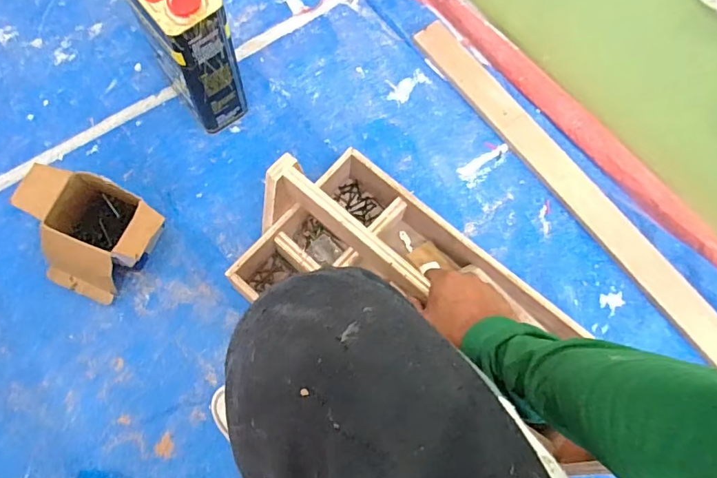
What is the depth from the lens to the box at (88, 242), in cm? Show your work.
Opposite edges: (15, 187), (141, 260)
True size across the view ≈ 22.2 cm
Size in pixels = √((141 − 15)² + (260 − 187)²) = 146 px
Focal length ≈ 490 px
Distance from the camera = focal length × true size ÷ size in pixels = 490 × 22.2 ÷ 146 = 74.5 cm
